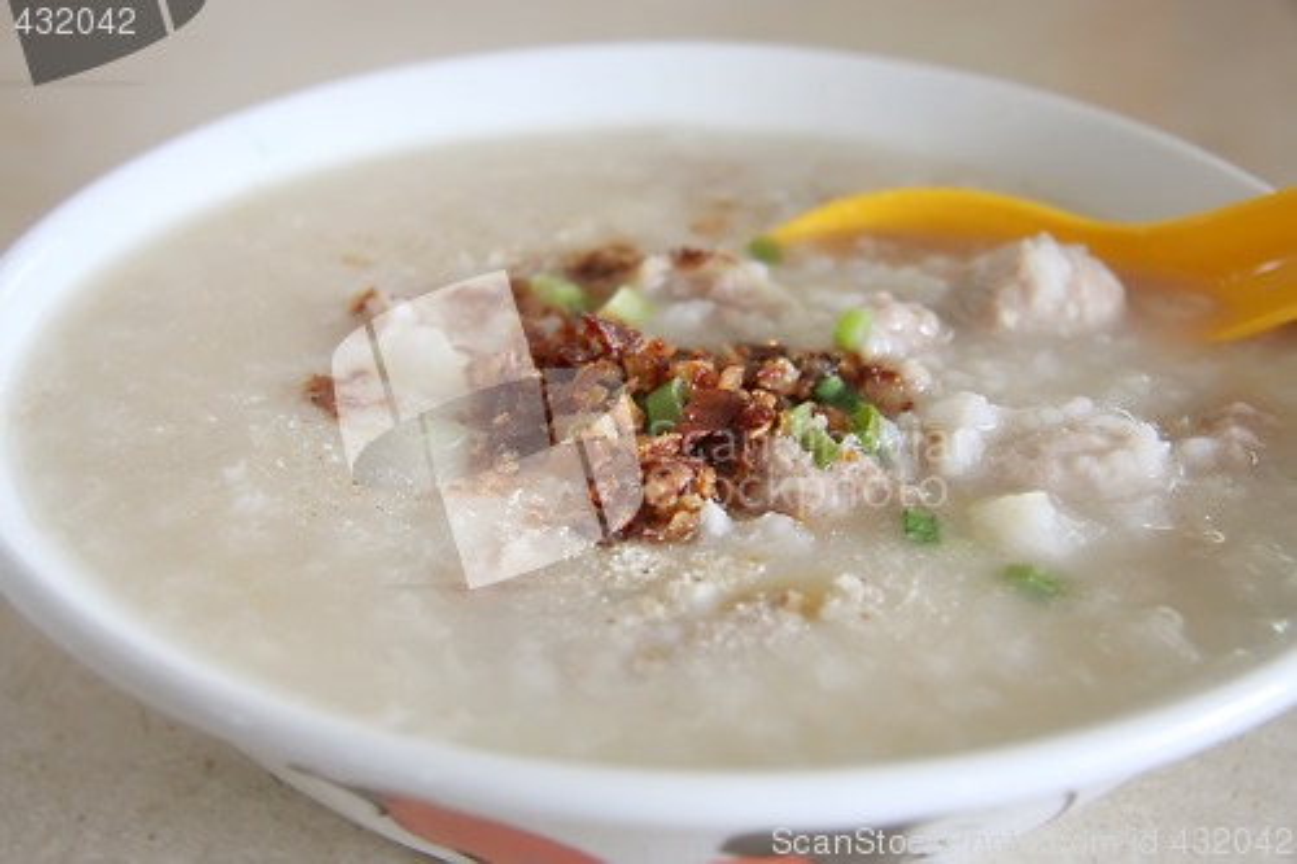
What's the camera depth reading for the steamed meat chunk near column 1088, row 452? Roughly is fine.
34 cm.

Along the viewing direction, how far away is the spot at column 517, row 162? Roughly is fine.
45 cm.

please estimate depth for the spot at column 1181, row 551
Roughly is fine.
33 cm.

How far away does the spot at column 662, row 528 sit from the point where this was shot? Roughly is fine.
33 cm.

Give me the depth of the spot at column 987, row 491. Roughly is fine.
34 cm.

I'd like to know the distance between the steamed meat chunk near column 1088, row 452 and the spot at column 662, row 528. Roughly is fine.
7 cm.

